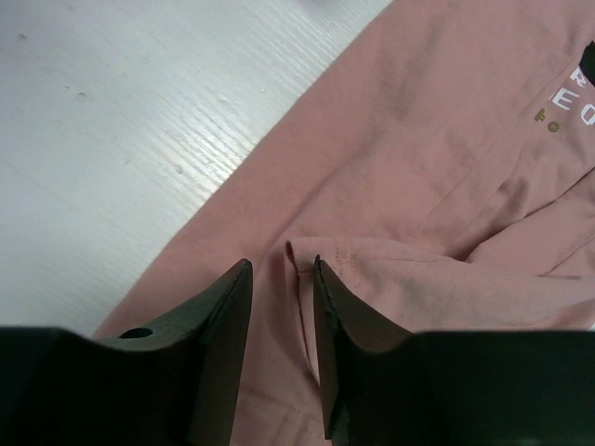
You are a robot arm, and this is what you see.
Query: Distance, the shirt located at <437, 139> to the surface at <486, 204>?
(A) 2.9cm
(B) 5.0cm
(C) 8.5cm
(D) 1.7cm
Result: (B) 5.0cm
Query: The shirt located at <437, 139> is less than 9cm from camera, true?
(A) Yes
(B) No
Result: (B) No
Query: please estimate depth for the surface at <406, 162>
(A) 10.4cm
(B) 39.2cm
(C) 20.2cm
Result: (C) 20.2cm
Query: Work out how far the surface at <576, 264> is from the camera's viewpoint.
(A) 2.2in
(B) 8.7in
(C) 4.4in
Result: (B) 8.7in
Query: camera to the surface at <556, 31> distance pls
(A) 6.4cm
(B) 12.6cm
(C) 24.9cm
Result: (C) 24.9cm
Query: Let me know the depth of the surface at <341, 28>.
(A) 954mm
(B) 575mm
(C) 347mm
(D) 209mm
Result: (D) 209mm
